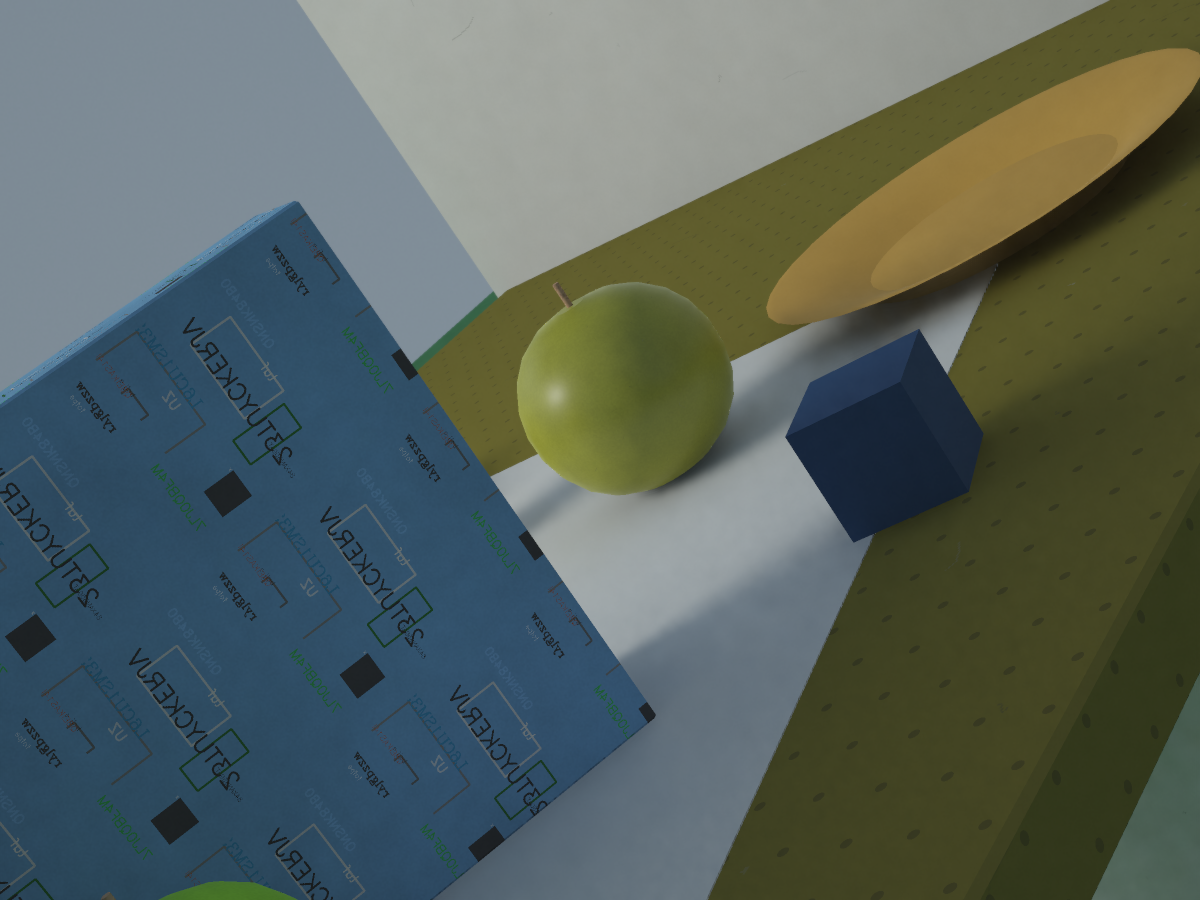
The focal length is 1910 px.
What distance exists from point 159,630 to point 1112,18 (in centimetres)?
67.0

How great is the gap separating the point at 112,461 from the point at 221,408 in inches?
1.20

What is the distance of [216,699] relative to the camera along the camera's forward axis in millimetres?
495

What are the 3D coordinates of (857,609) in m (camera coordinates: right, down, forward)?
(0.070, 0.043, 0.521)

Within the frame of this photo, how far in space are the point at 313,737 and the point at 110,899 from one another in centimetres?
8.5

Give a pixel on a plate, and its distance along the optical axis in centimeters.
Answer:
(986,190), 80.8 centimeters

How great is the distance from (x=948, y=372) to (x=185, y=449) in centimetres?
27.5

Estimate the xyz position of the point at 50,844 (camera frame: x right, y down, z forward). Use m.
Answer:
(-0.139, 0.100, 0.483)

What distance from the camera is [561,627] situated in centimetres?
52.5

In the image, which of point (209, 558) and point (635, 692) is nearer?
point (209, 558)

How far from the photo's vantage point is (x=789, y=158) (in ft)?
3.836

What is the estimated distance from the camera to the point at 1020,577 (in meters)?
0.479

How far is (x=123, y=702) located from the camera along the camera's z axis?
0.487 metres

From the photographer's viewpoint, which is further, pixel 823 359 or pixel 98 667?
pixel 823 359

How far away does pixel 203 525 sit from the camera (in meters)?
0.492

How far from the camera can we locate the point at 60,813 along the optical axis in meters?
0.483

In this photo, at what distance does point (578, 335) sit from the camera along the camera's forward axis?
69.3cm
